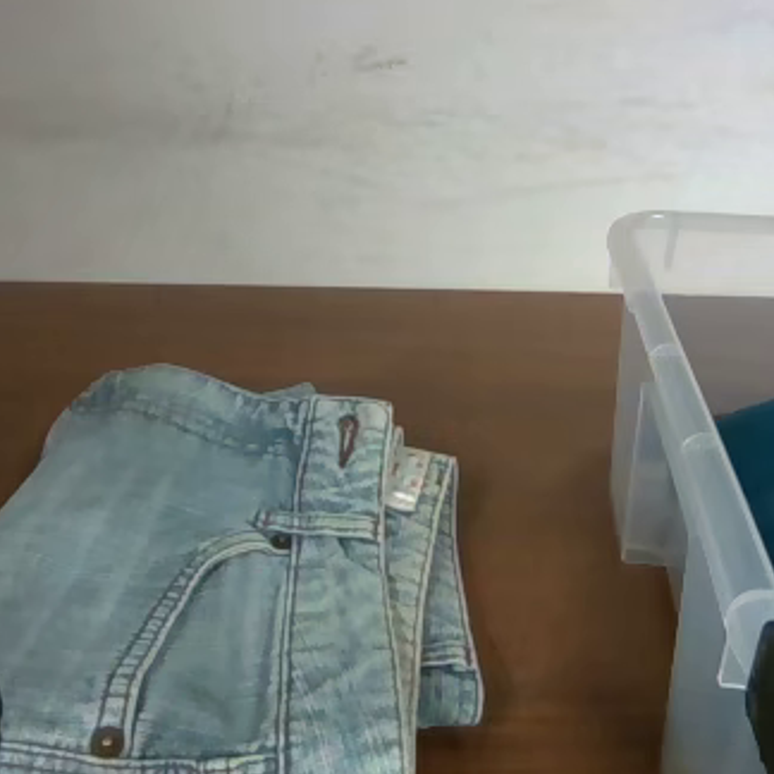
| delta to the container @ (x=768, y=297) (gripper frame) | 18 cm right / 5 cm down / 27 cm forward |
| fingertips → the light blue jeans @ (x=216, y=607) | 21 cm |
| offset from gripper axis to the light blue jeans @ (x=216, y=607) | 6 cm left / 13 cm down |
